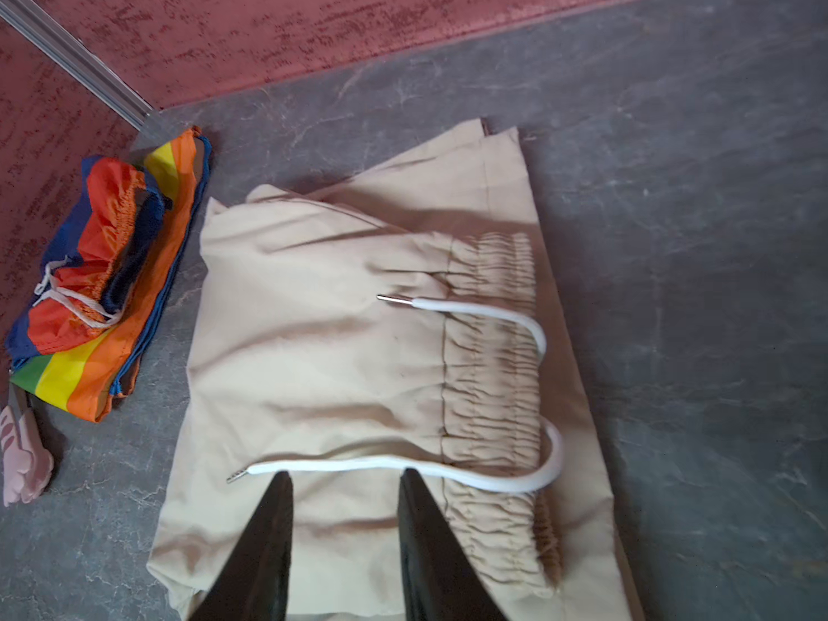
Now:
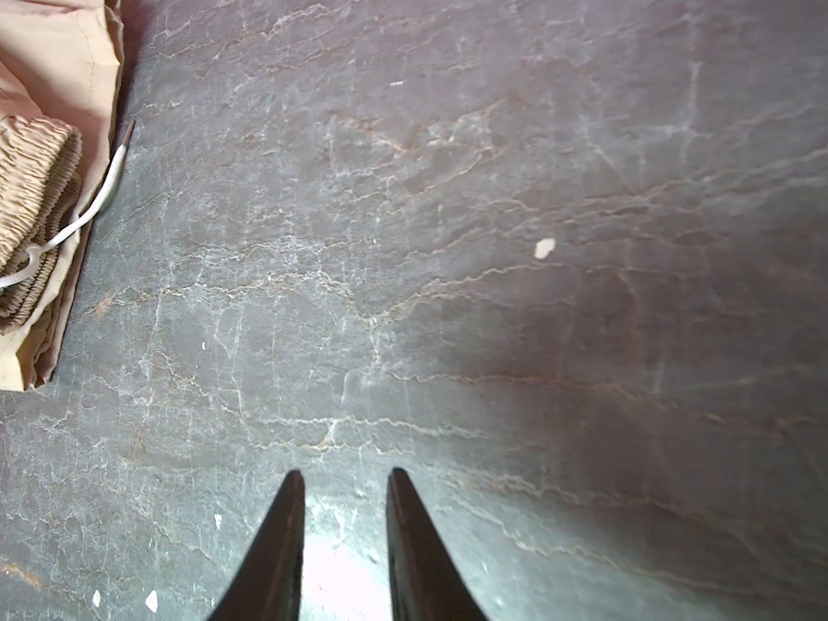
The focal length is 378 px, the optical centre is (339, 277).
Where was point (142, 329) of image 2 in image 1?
hidden
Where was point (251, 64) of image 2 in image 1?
hidden
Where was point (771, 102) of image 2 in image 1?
[704, 345]
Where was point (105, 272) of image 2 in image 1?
hidden
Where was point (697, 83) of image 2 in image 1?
[660, 322]
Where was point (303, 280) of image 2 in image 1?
hidden
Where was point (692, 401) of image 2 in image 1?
[665, 543]
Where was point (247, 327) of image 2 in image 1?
hidden
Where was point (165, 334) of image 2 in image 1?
hidden
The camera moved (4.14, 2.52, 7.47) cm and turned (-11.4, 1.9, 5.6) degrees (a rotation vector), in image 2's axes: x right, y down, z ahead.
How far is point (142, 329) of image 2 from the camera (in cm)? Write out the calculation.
Match in image 1: hidden, so can't triangulate
Depth ≈ 23.7 cm
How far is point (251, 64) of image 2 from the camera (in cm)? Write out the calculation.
Match in image 1: hidden, so can't triangulate
Depth ≈ 23.3 cm
